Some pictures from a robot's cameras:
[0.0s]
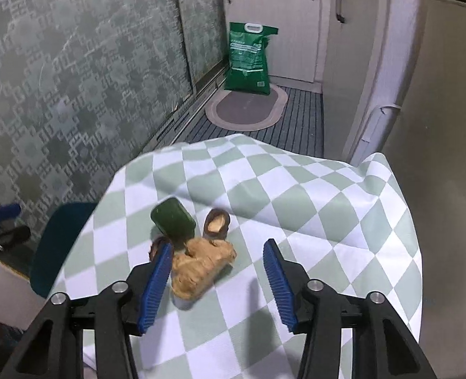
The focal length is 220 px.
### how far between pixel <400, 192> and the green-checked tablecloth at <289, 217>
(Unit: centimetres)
11.9 cm

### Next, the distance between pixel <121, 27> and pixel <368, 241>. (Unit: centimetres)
70.4 cm

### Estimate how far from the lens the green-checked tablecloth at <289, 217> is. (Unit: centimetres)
15.8 cm

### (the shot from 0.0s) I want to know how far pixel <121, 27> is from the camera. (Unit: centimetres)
42.8 cm

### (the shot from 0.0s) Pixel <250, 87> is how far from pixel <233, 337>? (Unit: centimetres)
124.6 cm

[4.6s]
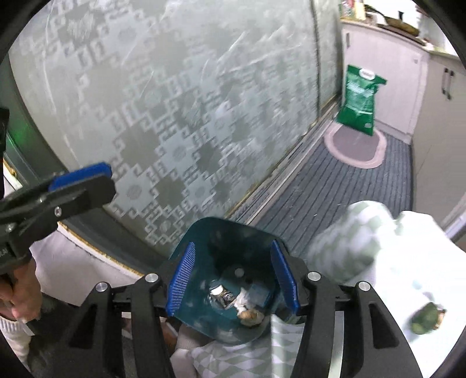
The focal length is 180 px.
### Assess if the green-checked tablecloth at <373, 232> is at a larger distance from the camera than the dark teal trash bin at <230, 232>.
no

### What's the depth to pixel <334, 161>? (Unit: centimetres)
77.8 cm

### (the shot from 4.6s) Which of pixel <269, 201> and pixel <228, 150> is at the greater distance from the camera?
pixel <269, 201>

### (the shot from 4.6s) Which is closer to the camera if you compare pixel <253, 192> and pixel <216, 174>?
pixel <216, 174>

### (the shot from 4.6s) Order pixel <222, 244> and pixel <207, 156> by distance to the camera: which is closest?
pixel <207, 156>

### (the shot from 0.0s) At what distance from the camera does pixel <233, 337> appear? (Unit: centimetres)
11.3 cm

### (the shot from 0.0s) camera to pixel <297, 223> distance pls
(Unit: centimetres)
15.6 cm

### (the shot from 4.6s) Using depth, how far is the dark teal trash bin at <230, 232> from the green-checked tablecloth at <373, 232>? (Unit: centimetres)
29.5 cm

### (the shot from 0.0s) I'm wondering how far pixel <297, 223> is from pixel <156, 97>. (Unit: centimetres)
72.5 cm

